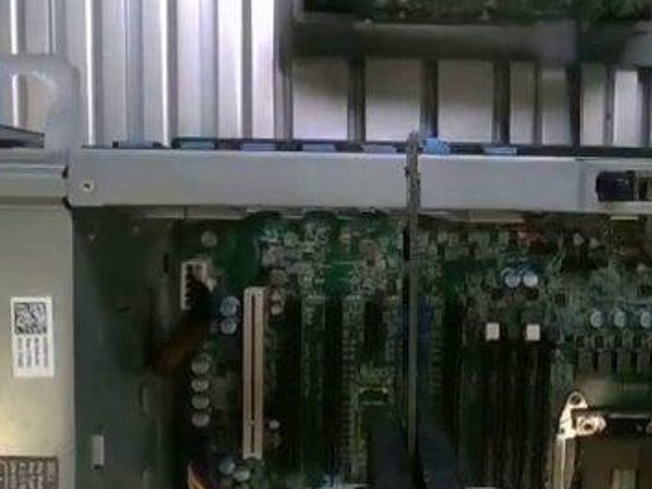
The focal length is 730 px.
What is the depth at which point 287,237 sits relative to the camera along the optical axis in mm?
377

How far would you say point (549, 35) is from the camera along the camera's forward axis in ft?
1.249

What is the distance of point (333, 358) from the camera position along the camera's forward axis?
0.379 m

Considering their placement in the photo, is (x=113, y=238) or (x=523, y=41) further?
(x=523, y=41)

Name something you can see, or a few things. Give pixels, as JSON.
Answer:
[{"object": "ram", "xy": [416, 272]}]

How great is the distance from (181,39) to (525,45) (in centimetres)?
18.2

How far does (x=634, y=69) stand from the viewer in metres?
0.392

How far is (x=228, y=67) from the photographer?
38.7 cm

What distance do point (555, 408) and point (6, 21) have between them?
35.5cm

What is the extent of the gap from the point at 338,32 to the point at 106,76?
0.410 ft

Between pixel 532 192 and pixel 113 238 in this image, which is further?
pixel 113 238

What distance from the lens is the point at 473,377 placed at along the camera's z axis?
38.0 centimetres

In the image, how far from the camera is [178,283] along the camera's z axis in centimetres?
37.3

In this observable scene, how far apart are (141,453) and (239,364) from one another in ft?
0.239

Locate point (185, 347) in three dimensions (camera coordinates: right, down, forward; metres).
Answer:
(-0.060, 0.044, 0.312)

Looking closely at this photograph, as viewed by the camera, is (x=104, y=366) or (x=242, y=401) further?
(x=242, y=401)

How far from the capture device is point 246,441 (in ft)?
1.212

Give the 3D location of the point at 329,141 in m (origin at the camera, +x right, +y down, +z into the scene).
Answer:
(0.002, -0.054, 0.379)
